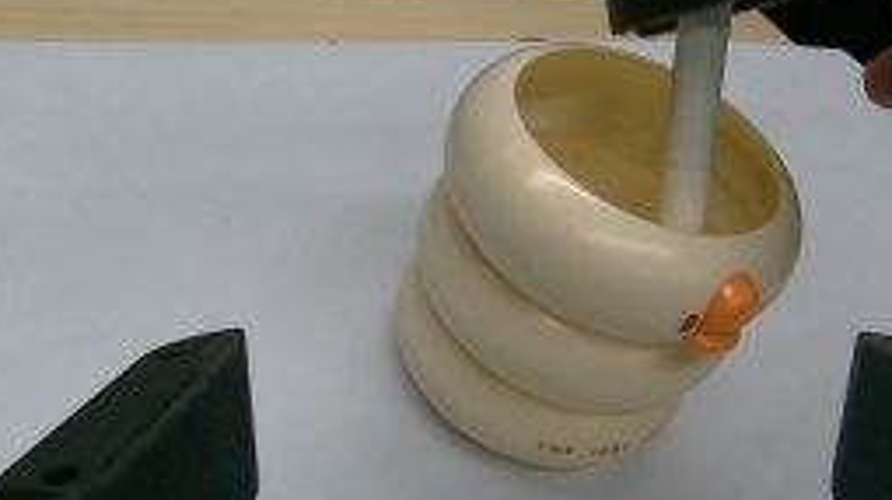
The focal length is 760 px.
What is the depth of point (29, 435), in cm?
20.3
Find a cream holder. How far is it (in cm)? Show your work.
Location: (575, 309)
Opposite edges: (441, 180), (729, 346)
Apparent size = √((729 − 441)² + (346 − 180)²) = 332 px
Actual size ≈ 8.5 cm
Distance from the camera = focal length × actual size ÷ apparent size = 760 × 8.5 ÷ 332 = 19.5 cm
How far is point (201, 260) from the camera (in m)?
0.257
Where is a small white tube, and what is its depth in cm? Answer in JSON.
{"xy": [701, 61], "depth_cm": 19.0}
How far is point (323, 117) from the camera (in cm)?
32.3
